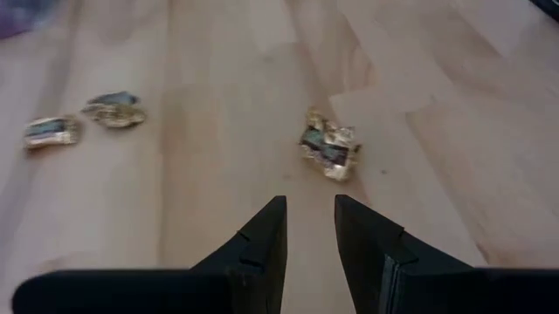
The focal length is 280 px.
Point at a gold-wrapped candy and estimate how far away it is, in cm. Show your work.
Position in the image: (327, 142)
Edges: (303, 134), (356, 160)
Apparent span = √((356 − 303)² + (160 − 134)²) = 59 px
True span ≈ 3.8 cm
Depth = focal length × true span / apparent span = 280 × 3.8 / 59 = 18.0 cm
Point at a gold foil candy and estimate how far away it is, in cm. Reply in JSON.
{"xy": [51, 131], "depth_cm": 24.6}
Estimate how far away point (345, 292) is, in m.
0.153
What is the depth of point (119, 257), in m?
0.185
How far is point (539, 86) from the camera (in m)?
0.199
